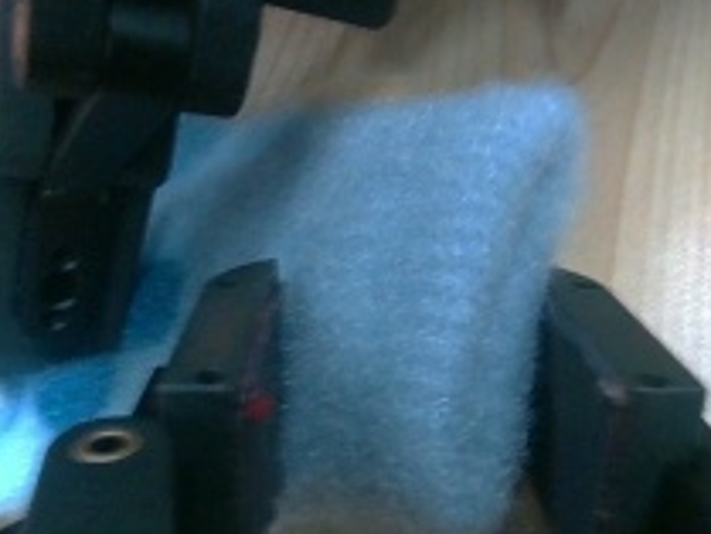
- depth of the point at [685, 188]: 12.2 cm.
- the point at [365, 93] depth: 14.9 cm.
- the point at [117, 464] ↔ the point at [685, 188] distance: 9.9 cm.
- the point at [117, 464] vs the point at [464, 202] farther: The point at [464, 202].
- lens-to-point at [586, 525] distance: 7.5 cm.
